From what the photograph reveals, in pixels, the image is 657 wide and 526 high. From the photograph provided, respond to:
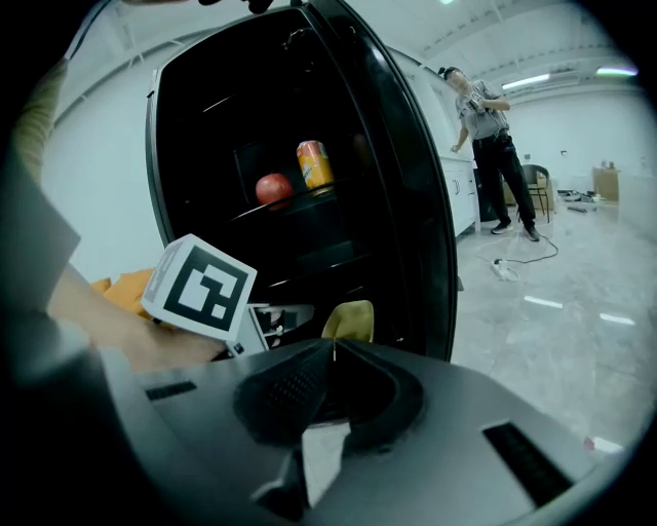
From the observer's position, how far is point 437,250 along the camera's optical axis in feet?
0.53

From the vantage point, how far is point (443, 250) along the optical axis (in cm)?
15.7

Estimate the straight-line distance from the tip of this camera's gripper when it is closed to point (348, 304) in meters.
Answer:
0.33

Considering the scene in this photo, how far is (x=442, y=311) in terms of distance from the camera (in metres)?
0.18

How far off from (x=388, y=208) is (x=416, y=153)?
74 millimetres

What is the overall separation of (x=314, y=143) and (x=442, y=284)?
341mm

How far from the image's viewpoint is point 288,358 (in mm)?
73

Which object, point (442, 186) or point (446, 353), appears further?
point (446, 353)

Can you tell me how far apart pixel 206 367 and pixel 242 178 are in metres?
0.54

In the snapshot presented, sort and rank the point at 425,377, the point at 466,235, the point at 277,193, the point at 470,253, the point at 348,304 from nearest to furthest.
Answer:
the point at 425,377 < the point at 277,193 < the point at 348,304 < the point at 470,253 < the point at 466,235

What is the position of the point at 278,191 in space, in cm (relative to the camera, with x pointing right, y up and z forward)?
(-10.5, 14.0, 28.4)

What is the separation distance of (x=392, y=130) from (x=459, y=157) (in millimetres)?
1516

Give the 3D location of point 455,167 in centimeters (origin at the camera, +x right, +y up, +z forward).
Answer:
(98.8, 75.3, 93.1)

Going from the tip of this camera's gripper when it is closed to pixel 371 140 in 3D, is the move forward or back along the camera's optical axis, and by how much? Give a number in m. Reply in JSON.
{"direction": "forward", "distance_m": 0.055}

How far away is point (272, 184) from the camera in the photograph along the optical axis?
278 mm

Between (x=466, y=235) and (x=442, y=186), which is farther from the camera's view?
(x=466, y=235)

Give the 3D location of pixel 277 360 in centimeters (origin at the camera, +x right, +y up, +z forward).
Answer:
(-2.8, -5.1, 7.0)

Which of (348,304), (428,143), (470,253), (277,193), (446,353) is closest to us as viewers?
(428,143)

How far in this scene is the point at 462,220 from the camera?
1066mm

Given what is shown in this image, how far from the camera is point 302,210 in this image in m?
0.46

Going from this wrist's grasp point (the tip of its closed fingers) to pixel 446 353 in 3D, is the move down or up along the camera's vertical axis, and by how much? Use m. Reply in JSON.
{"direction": "down", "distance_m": 0.101}

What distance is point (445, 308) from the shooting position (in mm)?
181

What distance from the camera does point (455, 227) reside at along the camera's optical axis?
3.300 feet

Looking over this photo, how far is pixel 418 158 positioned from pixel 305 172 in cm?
23.3

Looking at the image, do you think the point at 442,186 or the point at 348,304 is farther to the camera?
the point at 348,304

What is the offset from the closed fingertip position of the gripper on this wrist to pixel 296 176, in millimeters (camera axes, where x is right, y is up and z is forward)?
(-105, 323, 339)

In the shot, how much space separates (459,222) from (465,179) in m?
0.46
